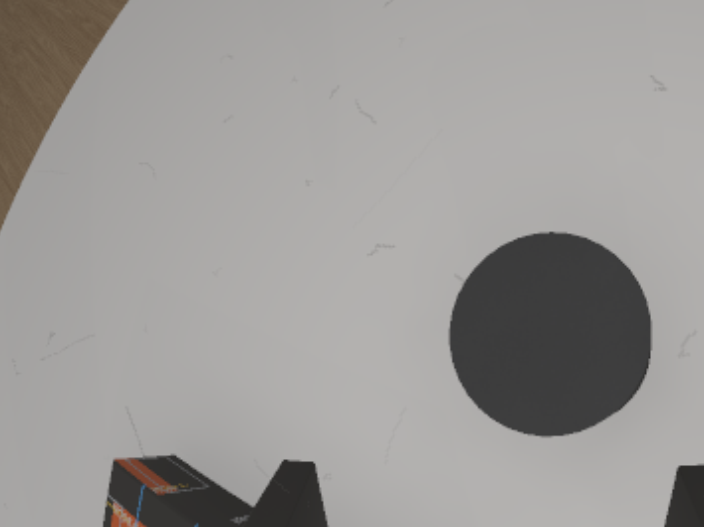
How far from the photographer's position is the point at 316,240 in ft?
0.567

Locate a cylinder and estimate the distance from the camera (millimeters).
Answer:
(550,333), 99 millimeters

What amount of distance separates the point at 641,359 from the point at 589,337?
0.41 inches

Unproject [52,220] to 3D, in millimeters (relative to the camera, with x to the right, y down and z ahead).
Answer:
(-149, -23, 257)

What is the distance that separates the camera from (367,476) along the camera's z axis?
0.148 m

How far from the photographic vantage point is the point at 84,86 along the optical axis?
0.273m

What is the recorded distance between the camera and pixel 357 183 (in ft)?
0.557

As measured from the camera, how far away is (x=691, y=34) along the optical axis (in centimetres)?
13.0

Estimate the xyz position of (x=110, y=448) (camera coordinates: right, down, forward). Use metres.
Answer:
(-0.098, 0.068, 0.204)

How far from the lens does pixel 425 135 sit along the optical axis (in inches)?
6.39

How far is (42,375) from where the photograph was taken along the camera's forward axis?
238mm

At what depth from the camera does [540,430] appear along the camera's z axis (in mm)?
96
